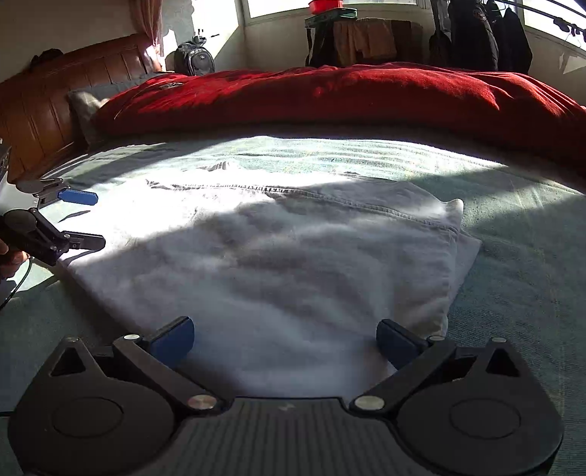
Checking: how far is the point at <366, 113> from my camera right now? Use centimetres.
50.7

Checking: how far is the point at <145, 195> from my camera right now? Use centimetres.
35.5

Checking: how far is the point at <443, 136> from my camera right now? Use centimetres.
44.5

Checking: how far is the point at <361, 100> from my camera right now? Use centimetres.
50.0

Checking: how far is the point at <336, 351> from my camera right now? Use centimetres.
14.3

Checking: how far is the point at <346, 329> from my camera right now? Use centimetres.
15.3

